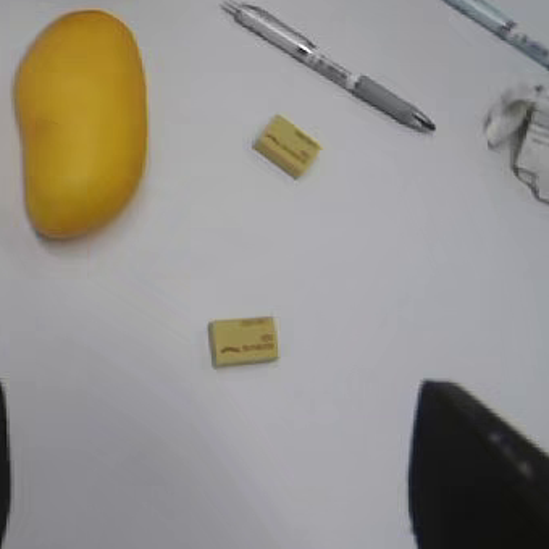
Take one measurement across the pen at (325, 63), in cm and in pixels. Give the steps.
Real span: about 14.3 cm
Opposite edges: (224, 0), (433, 130)
Span in the image = sqrt((433 - 224)^2 + (130 - 0)^2) = 246 px
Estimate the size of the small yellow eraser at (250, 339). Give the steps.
Real span: about 3.3 cm
Opposite edges: (210, 344), (275, 337)
Span in the image = sqrt((275 - 210)^2 + (344 - 337)^2) = 65 px
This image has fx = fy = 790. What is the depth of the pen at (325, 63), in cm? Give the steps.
Depth = focal length * real span / span in the image = 790 * 14.3 / 246 = 45.9 cm
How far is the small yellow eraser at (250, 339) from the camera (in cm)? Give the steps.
Depth = focal length * real span / span in the image = 790 * 3.3 / 65 = 40.1 cm
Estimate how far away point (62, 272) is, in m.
0.387
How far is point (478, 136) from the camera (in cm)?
47.7
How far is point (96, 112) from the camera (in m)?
0.364
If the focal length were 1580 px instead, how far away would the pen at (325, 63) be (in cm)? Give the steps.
Depth = focal length * real span / span in the image = 1580 * 14.3 / 246 = 91.8 cm
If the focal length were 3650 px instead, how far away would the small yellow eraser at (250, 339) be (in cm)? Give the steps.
Depth = focal length * real span / span in the image = 3650 * 3.3 / 65 = 185.3 cm
